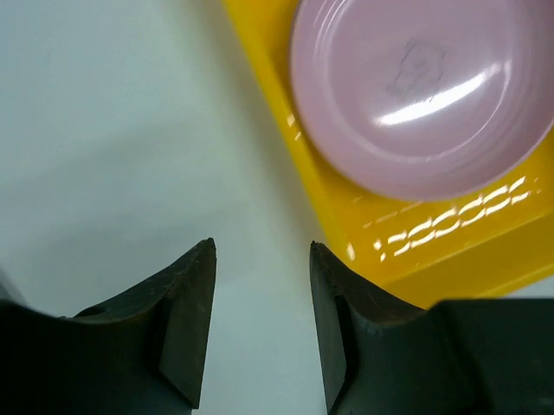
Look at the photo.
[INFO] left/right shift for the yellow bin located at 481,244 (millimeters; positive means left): -196
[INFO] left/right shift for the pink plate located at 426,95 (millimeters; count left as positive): -119
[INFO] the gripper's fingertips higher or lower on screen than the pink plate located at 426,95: lower
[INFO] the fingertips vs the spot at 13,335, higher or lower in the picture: higher
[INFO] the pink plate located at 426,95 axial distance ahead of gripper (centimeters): 14.7
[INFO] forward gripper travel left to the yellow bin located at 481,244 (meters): 0.093
